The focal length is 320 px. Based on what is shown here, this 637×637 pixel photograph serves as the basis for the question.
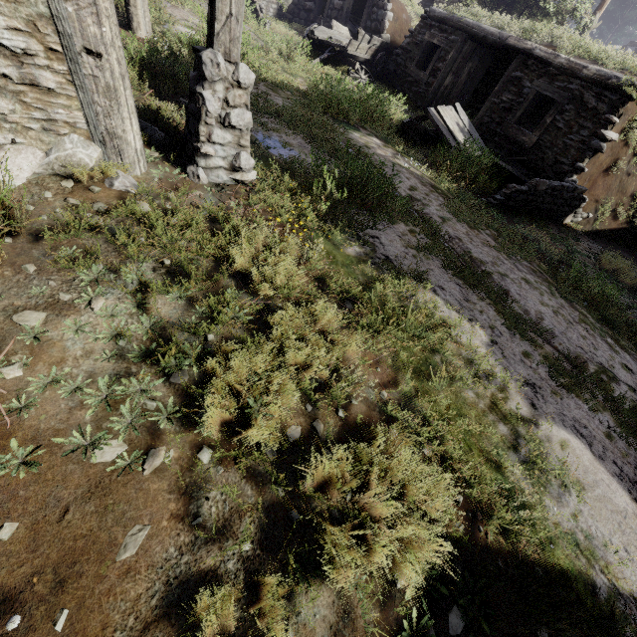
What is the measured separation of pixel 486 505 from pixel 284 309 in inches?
87.9

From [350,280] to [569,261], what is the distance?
227 inches

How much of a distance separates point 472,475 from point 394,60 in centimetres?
1599

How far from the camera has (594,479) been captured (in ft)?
8.86

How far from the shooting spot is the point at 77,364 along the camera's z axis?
207 cm

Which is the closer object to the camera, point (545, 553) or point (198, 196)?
point (545, 553)

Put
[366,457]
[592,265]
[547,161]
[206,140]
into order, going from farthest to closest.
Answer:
1. [547,161]
2. [592,265]
3. [206,140]
4. [366,457]

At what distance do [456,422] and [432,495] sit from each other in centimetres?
83

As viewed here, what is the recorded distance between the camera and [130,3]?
20.9 feet

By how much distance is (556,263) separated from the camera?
6.31m

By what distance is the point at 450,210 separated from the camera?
19.0 ft

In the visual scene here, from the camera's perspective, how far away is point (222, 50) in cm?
337

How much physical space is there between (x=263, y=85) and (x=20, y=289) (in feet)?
23.4

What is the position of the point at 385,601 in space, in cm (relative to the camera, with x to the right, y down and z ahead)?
(38, 160, 180)

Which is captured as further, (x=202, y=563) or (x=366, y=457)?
(x=366, y=457)

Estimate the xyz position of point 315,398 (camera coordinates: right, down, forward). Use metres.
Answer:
(-0.03, 0.63, 2.49)

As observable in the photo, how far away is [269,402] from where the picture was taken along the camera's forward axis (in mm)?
2221

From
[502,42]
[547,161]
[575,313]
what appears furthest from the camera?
[502,42]

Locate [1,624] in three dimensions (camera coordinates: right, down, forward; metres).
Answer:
(-1.31, 1.27, 1.32)

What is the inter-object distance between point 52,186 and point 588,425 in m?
5.71

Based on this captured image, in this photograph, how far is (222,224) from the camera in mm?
3469

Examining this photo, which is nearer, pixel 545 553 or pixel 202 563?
pixel 202 563

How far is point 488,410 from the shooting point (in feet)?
9.54
